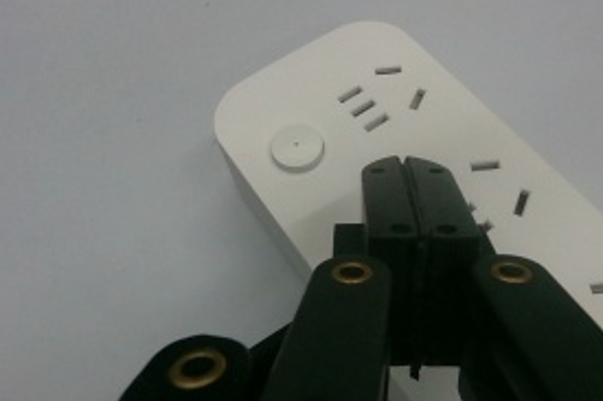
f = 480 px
How wide is the round button @ x=297, y=147, for grasping purposes, in cm? Answer in JSON.
Answer: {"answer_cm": 1.4}
